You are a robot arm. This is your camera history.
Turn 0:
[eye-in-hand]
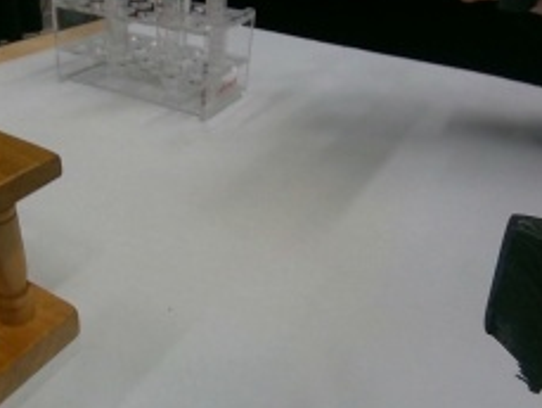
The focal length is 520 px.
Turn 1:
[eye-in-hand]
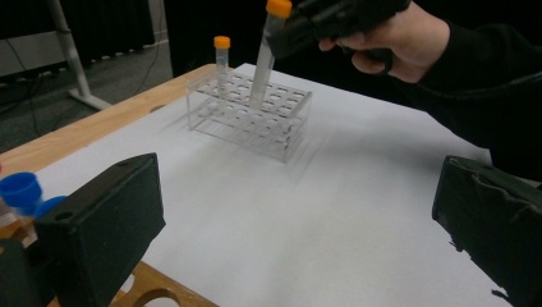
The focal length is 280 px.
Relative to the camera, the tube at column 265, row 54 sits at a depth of 26.2 centimeters.
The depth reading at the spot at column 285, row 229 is 28.4 centimeters.
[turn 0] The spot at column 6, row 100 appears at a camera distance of 40.0 centimeters.
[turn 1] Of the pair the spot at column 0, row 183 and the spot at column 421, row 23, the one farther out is the spot at column 421, row 23.
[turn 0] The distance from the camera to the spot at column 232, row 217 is 30.2 centimeters.
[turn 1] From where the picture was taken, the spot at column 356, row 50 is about 29.7 centimeters away.
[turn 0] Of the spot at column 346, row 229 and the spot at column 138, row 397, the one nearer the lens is the spot at column 138, row 397.
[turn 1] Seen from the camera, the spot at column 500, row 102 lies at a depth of 30.1 centimeters.
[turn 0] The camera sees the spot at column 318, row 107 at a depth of 45.9 centimeters.
